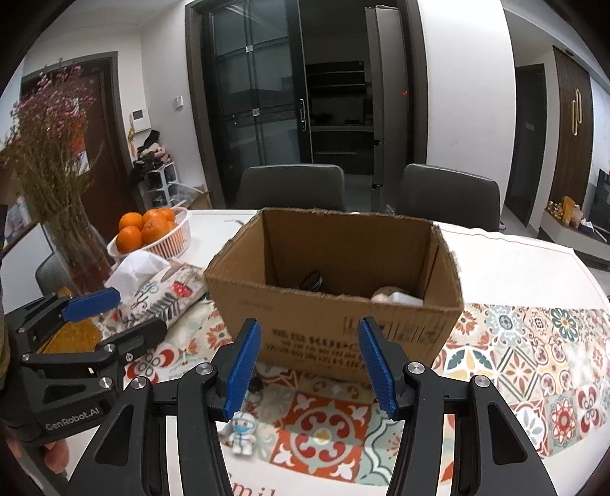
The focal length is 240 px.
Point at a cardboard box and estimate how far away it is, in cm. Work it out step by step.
Location: (361, 253)
Edge pixels: (329, 376), (338, 212)
Size in the image = sqrt((338 - 329)^2 + (376 - 212)^2) = 164 px
Real size ≈ 19.7 cm
Distance = focal length * real size / size in the image = 240 * 19.7 / 164 = 28.8 cm
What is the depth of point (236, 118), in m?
1.393
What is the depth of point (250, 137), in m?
1.466
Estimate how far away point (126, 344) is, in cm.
9.9
